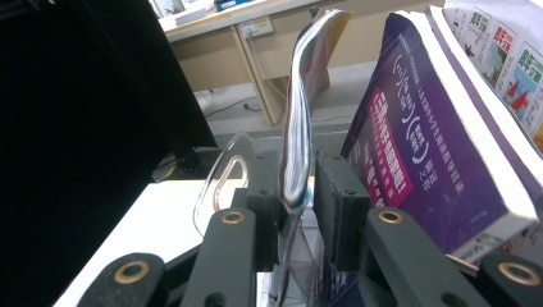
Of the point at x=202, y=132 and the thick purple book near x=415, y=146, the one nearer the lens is the thick purple book near x=415, y=146.
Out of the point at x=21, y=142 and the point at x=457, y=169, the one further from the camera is the point at x=21, y=142.
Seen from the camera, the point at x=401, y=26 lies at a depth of 0.199 m.
